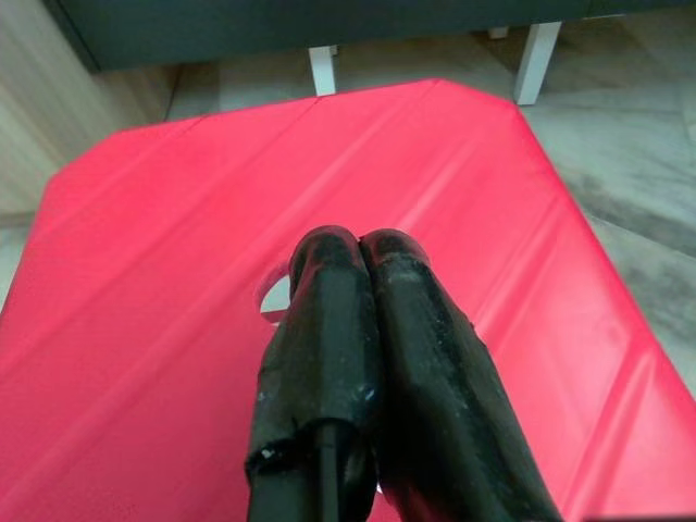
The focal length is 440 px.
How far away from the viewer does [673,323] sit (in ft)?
1.966

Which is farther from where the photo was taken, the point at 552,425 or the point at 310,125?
the point at 310,125

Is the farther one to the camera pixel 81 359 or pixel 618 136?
pixel 618 136

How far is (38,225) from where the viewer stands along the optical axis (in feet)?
0.750

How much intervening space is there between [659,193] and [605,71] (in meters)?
0.336

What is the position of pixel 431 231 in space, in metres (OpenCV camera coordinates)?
(0.038, -0.012, 0.192)

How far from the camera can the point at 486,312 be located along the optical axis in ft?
0.541

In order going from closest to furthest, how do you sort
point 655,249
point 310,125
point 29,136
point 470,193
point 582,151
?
point 470,193
point 310,125
point 29,136
point 655,249
point 582,151

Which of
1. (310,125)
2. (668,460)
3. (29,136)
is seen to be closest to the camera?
(668,460)

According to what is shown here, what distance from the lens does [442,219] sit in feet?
0.643

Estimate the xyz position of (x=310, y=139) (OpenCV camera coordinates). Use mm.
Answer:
(-20, -65, 239)

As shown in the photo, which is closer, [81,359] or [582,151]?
[81,359]

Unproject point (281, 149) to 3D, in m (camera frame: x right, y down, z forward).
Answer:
(-0.035, -0.059, 0.237)

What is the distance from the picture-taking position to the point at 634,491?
12.5cm

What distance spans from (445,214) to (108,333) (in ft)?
0.499

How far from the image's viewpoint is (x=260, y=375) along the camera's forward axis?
0.063 metres

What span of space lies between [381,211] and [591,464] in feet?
0.409

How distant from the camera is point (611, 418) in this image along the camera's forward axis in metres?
0.139

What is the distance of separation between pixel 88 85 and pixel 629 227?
35.52 inches

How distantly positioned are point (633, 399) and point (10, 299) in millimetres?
255

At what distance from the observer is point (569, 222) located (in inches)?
7.45

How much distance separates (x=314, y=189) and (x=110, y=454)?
137mm

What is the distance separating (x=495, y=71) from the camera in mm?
940
